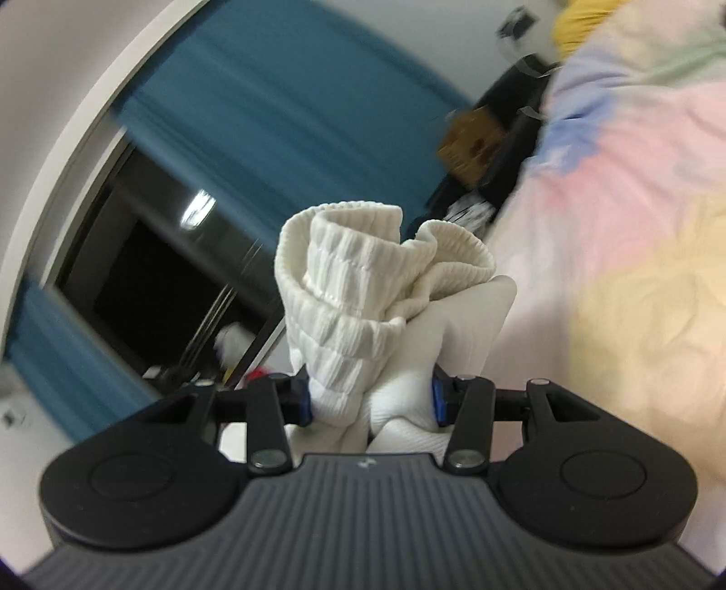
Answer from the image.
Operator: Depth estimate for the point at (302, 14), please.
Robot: I'd estimate 1.53 m.
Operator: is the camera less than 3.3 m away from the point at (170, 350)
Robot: Yes
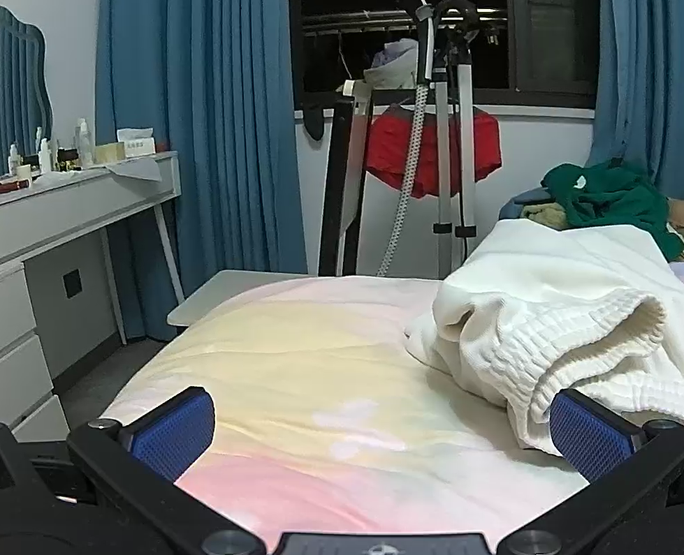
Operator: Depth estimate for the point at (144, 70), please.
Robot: I'd estimate 1.97 m.
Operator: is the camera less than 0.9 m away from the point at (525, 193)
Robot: No
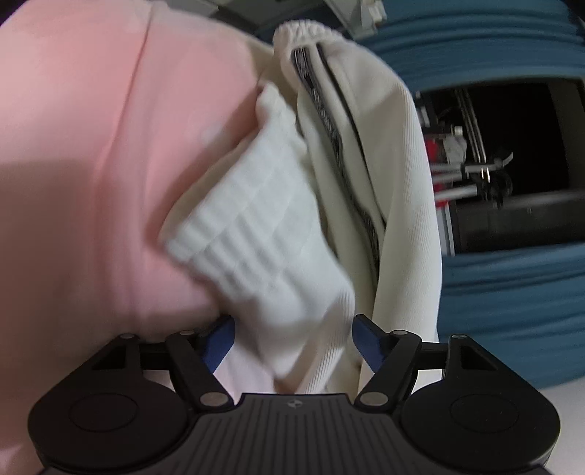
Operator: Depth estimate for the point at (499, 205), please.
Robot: I'd estimate 0.87 m.
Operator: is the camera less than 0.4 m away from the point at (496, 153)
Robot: No
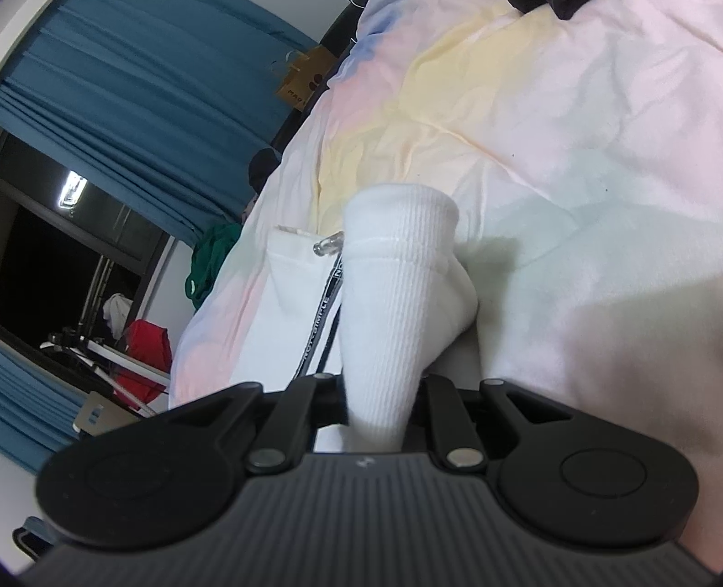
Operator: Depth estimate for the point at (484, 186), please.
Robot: I'd estimate 0.17 m.
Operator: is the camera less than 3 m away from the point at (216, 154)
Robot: Yes
